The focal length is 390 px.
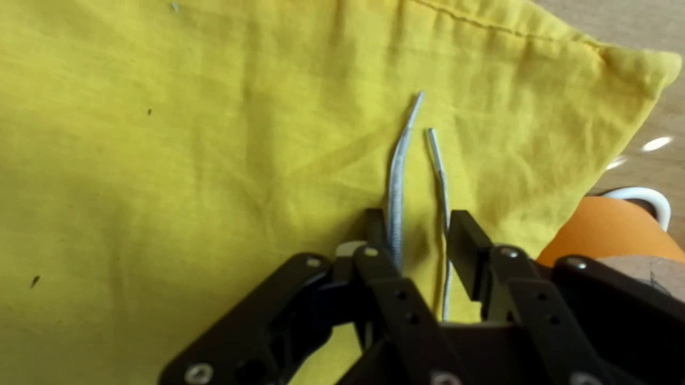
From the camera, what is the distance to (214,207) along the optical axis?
16.0cm

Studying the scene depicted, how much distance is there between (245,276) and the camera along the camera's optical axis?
162mm

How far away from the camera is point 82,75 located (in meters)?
0.147

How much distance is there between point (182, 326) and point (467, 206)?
13.2cm

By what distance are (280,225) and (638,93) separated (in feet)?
0.545

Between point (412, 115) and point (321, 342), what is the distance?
9.8 centimetres

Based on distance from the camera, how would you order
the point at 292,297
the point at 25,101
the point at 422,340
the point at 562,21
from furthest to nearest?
the point at 562,21 > the point at 25,101 > the point at 292,297 > the point at 422,340

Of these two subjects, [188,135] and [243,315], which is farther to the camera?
[188,135]

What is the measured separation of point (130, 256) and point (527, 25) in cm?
19.0

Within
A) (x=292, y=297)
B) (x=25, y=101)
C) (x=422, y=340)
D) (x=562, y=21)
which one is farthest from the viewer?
(x=562, y=21)

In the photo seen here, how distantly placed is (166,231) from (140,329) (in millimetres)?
42

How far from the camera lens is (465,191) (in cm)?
17.5

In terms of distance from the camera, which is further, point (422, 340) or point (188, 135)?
point (188, 135)

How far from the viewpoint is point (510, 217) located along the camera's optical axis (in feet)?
0.582

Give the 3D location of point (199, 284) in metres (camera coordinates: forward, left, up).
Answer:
(0.159, 0.059, -0.037)

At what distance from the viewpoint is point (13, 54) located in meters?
0.141

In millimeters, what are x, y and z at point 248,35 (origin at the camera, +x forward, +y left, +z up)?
(155, 38, 63)

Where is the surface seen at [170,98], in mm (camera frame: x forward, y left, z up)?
(155, 68, 37)

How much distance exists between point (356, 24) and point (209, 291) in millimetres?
124

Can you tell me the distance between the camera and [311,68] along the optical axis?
6.29 inches

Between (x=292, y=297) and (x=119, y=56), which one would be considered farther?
(x=119, y=56)

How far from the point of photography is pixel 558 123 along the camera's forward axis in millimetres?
175

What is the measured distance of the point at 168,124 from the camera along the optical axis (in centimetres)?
15.6
